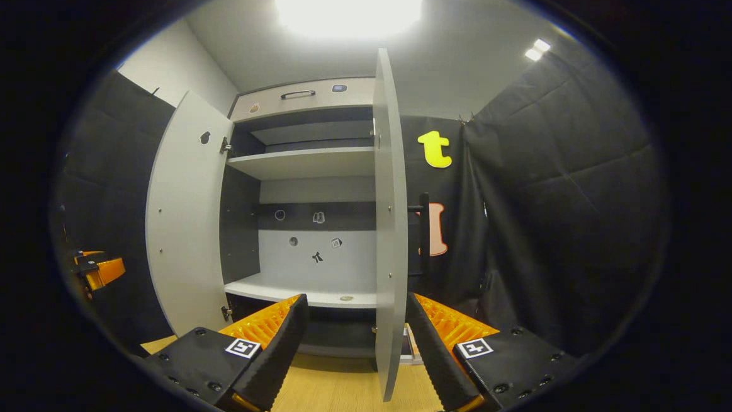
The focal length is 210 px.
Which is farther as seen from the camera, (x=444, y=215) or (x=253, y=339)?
(x=444, y=215)

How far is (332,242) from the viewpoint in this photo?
78.8cm

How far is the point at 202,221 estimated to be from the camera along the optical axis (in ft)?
1.412

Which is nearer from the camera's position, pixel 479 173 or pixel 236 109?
pixel 236 109

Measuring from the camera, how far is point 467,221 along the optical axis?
41.80 inches

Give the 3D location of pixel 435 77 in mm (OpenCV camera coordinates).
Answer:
(464, -963, 1030)

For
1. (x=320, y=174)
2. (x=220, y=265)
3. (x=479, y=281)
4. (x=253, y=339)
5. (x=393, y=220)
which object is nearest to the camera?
(x=253, y=339)

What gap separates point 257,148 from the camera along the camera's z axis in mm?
749

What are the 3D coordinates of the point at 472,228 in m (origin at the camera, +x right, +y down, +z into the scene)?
(0.605, 0.139, 1.033)

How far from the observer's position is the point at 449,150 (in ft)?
3.802

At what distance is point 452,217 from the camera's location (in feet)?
3.556

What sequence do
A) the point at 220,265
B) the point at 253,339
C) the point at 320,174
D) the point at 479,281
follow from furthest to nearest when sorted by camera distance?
1. the point at 479,281
2. the point at 320,174
3. the point at 220,265
4. the point at 253,339

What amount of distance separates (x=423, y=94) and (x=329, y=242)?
1306 millimetres

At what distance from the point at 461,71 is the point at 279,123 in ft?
3.875

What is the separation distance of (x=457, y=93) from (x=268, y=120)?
1.309 m

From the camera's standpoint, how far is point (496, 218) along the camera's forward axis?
900 millimetres

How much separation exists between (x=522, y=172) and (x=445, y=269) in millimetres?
723

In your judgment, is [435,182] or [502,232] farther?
[435,182]

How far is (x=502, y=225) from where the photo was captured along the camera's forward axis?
862 mm

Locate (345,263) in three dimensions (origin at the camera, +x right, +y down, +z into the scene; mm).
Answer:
(-82, 257, 775)

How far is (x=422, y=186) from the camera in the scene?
3.682ft

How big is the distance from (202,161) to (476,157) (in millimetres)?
1296

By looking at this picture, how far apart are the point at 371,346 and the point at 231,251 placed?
0.570 m
